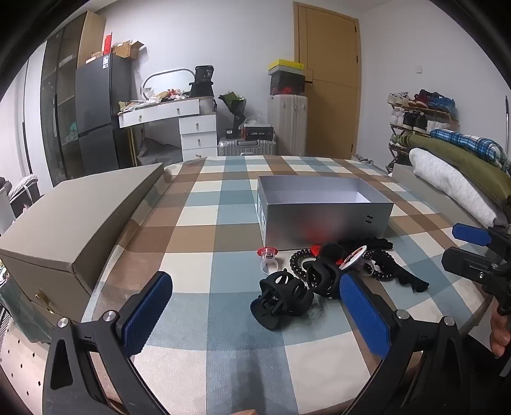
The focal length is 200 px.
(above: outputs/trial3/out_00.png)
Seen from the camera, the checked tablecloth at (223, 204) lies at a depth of 0.344 meters.
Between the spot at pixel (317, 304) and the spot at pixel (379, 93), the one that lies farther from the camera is the spot at pixel (379, 93).
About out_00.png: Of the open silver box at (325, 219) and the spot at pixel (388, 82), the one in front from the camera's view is the open silver box at (325, 219).
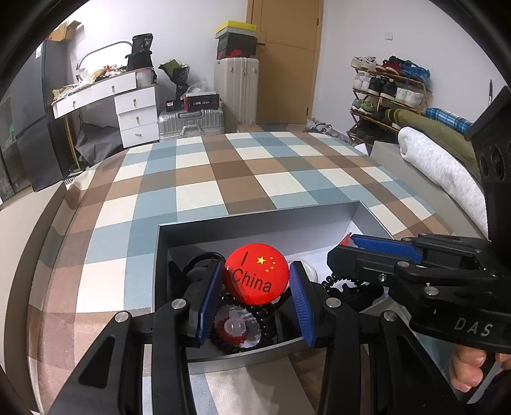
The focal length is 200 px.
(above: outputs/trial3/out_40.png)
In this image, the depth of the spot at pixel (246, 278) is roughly 0.118 meters.
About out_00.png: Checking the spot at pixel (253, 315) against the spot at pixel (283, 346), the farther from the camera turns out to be the spot at pixel (253, 315).
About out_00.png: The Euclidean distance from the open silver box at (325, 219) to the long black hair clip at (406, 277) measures 0.126 meters.
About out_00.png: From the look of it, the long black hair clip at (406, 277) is 0.173 meters from the camera.
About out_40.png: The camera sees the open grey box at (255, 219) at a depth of 0.152 meters.
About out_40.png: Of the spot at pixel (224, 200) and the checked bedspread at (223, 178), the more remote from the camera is the checked bedspread at (223, 178).
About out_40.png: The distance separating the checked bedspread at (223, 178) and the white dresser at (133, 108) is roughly 1.426 meters.
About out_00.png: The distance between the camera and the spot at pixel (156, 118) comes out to 1.432 meters.
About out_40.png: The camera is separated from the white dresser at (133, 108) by 1.120 meters.
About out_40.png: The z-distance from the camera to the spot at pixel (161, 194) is 0.267 meters.
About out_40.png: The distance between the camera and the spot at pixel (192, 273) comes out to 0.123 meters.
